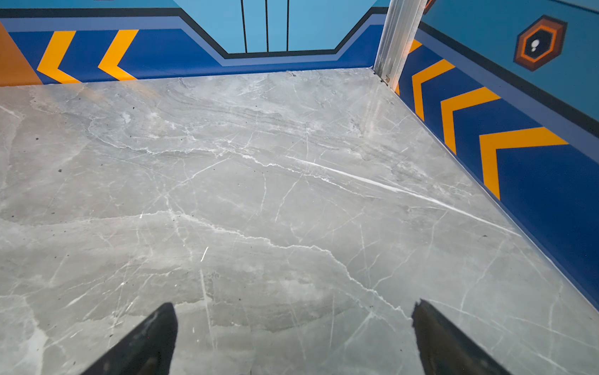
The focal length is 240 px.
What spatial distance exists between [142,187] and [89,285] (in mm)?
88

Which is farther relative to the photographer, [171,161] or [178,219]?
[171,161]

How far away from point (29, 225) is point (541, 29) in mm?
503

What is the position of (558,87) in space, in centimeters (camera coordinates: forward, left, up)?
(23.3, -25.3, 9.2)

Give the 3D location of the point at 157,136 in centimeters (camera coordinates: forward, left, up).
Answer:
(27.7, 16.8, 5.7)

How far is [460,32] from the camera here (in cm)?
32.2

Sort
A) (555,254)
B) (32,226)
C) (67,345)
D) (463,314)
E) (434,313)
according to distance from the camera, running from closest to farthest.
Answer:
1. (434,313)
2. (67,345)
3. (463,314)
4. (32,226)
5. (555,254)

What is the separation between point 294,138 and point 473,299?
8.66 inches

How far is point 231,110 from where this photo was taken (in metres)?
0.320

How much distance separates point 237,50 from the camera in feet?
1.302

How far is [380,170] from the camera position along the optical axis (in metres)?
0.265

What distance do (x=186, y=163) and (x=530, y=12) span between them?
0.389 meters

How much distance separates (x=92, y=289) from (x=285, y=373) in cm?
14.5

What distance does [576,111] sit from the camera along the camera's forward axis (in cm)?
22.4

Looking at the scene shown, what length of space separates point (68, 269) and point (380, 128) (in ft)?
1.102

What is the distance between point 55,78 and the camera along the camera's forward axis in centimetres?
36.3

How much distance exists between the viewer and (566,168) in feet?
0.780

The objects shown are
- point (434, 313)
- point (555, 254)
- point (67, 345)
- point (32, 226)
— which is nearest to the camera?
point (434, 313)

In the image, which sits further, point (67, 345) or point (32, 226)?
point (32, 226)

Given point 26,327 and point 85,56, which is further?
point 85,56

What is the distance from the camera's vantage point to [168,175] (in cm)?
24.1

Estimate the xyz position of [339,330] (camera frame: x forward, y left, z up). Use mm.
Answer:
(165, -27, -90)

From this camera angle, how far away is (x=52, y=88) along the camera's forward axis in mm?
327
